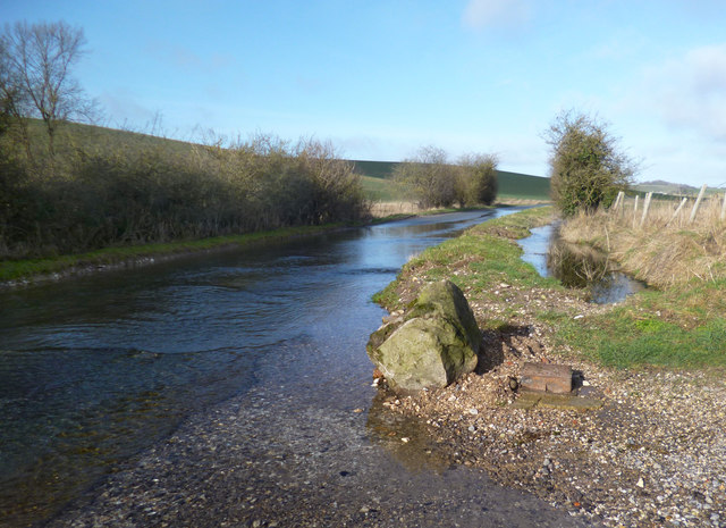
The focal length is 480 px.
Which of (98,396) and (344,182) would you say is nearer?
(98,396)

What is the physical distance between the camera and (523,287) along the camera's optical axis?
1185 centimetres

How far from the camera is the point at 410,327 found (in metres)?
6.78

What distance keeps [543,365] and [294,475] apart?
3810 mm

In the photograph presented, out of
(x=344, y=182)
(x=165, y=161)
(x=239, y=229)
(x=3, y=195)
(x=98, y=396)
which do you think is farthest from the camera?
(x=344, y=182)

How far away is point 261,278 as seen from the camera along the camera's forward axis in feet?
54.4

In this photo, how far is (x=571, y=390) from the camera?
636cm

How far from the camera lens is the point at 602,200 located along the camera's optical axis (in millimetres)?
29297

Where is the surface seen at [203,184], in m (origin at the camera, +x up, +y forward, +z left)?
(4.20, 25.42, 8.43)

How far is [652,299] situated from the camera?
10.2 meters

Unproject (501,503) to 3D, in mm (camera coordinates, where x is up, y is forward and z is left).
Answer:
(-2115, 4246, -1228)

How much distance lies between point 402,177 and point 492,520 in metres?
61.7

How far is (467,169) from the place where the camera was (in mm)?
72062

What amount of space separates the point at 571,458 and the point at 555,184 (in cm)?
3005

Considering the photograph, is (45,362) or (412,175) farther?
(412,175)

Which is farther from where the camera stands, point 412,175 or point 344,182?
point 412,175

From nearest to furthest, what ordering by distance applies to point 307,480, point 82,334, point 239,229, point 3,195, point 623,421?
point 307,480 < point 623,421 < point 82,334 < point 3,195 < point 239,229

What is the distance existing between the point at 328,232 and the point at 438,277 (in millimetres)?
23058

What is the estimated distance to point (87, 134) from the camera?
21578mm

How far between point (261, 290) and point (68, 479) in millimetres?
9824

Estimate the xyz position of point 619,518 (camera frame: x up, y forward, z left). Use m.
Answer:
(-2.09, 3.95, -2.11)

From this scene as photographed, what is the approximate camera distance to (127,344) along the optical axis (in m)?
9.27

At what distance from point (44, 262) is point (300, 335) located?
12018 mm
